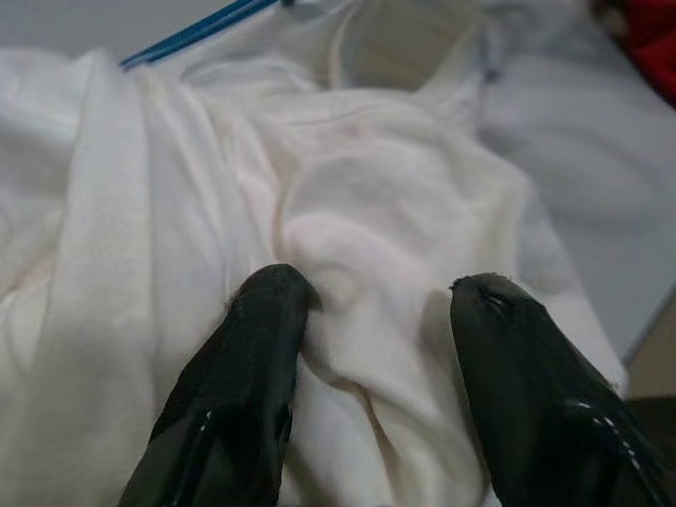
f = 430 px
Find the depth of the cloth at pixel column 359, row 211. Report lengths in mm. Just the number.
123
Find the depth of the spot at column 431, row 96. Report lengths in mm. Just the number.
168
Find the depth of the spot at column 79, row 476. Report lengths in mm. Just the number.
64
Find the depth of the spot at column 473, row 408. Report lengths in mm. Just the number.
76
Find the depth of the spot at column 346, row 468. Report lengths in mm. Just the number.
81
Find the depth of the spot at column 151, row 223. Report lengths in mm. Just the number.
91
